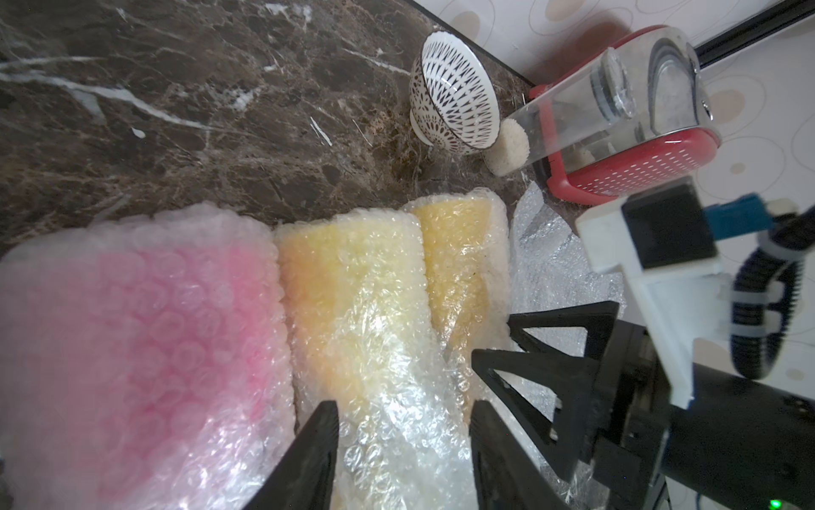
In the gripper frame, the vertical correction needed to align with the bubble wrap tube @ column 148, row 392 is 0.3 inches up.
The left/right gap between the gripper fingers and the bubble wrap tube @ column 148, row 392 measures 3.3 inches to the left.
